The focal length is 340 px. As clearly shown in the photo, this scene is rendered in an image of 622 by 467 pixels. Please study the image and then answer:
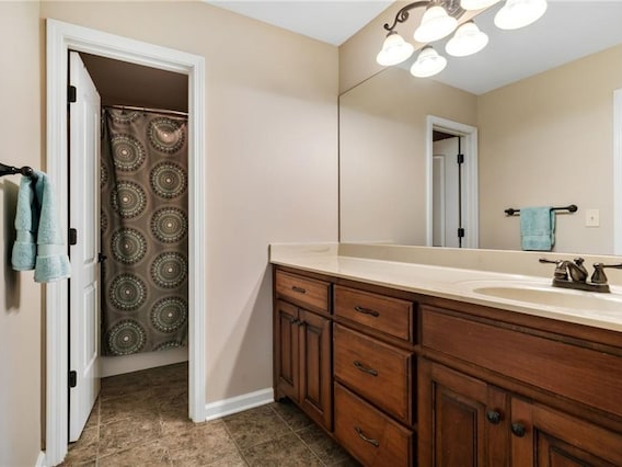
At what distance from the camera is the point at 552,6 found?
4.52 feet

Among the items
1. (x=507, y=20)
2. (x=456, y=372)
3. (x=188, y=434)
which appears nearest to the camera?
(x=456, y=372)

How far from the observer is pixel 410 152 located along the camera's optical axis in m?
2.05

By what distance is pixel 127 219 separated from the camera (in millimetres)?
2531

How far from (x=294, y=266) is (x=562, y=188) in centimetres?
125

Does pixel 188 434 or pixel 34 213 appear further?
pixel 188 434

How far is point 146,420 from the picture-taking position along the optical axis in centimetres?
189

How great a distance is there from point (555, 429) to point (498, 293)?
541mm

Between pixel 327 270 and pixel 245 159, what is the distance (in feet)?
2.95

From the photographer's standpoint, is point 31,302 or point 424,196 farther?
point 424,196

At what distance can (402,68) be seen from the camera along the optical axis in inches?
79.9

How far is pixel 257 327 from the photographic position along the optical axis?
6.97ft

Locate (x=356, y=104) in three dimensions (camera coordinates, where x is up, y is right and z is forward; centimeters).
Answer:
(88, 31, 233)

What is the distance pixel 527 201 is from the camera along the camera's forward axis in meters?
1.47

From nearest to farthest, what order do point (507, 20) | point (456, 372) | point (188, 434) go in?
point (456, 372)
point (507, 20)
point (188, 434)

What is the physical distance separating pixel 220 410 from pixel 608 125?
224 centimetres

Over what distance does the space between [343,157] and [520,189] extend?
1.20 m

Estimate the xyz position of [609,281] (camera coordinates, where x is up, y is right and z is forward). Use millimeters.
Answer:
(-168, 1054, 1228)

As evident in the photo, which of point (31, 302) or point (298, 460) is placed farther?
point (298, 460)

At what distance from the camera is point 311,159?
2.32m

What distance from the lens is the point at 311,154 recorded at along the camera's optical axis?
2319 mm

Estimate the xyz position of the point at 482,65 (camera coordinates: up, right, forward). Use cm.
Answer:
(80, 82, 164)

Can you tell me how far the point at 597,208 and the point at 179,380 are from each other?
2587 mm
